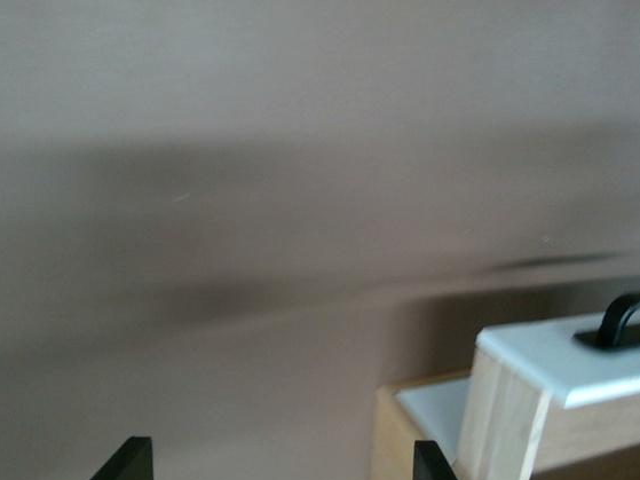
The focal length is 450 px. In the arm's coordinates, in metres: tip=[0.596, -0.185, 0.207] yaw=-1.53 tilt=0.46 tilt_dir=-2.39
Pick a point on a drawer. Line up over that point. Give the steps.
Drawer: at (566, 395)
Where the gripper would land: (215, 253)
Gap right in the picture ≈ 0.175 m
Gap up in the picture ≈ -0.047 m
Picture right, in the arm's axes = (cos(yaw), sin(yaw)) = (cos(-1.53), sin(-1.53)) = (0.041, -0.999)
Picture up, in the arm's axes = (-sin(yaw), cos(yaw)) = (0.999, 0.041)
Move = gap right * picture right + gap up * picture up = 0.175 * (0.041, -0.999) + (-0.047) * (0.999, 0.041) = (-0.040, -0.177) m
New position = tip + move = (0.596, -0.185) + (-0.040, -0.177) = (0.556, -0.362) m
Distance to move = sqrt((-0.040)^2 + (-0.177)^2) = 0.181 m
Lined up before moving (within 0.02 m)? 0.181 >= 0.02, so no
